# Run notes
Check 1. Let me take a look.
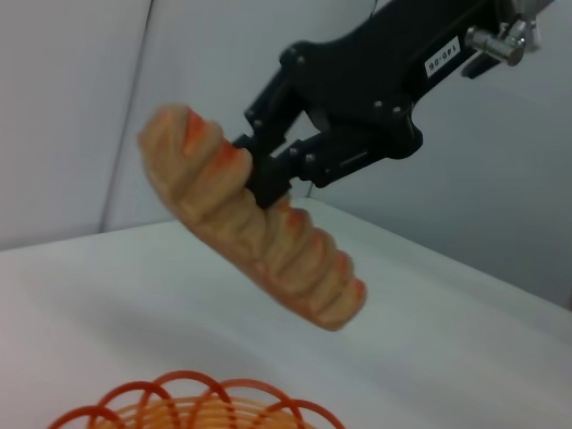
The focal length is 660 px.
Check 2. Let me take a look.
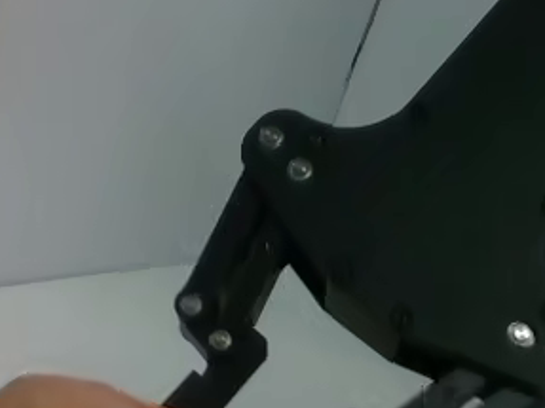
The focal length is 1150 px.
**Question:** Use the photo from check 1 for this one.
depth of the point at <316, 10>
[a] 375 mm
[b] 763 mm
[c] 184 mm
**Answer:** [b] 763 mm

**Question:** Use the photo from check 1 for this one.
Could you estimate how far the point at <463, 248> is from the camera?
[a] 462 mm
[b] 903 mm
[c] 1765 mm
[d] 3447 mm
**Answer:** [b] 903 mm

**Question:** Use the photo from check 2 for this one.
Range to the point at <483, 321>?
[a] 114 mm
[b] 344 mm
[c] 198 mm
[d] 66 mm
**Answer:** [c] 198 mm

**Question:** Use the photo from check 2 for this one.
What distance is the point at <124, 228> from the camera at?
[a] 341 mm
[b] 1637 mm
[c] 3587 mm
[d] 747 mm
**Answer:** [d] 747 mm

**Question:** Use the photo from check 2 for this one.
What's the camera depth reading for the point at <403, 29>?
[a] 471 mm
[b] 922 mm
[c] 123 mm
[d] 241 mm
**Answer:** [b] 922 mm

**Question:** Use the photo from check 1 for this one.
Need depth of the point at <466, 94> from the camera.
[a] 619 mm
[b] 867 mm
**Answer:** [b] 867 mm

